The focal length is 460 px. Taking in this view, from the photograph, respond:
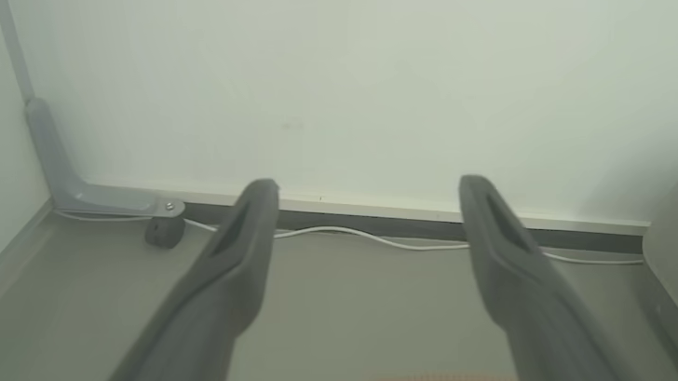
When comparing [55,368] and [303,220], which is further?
[303,220]

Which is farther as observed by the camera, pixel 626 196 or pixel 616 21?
pixel 626 196

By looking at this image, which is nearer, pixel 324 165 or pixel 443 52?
pixel 443 52

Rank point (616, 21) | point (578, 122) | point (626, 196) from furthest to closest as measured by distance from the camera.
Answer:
1. point (626, 196)
2. point (578, 122)
3. point (616, 21)

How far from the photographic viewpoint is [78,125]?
775mm

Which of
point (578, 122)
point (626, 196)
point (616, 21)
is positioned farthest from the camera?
point (626, 196)

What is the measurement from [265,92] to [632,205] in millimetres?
698

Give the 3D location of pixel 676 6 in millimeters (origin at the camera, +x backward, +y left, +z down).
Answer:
(-579, -481, -262)

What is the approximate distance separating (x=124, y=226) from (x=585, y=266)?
859 millimetres

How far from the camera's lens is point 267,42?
663 mm

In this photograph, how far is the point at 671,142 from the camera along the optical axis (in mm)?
718

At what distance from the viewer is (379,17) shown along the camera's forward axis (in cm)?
62.7

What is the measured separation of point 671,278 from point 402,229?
1.427 ft

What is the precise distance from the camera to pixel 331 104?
2.361 feet

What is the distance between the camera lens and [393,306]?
740 millimetres

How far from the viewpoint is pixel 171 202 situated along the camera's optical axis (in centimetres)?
82.0

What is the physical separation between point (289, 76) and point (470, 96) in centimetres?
28.4

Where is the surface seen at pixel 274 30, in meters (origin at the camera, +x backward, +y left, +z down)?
(-0.651, 0.091, -0.232)

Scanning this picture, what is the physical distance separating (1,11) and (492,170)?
0.774m

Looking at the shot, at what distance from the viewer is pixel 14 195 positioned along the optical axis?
0.709m

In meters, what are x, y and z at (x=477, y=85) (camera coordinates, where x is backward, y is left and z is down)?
(-0.680, -0.216, -0.164)

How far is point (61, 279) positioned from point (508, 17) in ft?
2.604

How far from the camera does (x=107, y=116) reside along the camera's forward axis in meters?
0.759
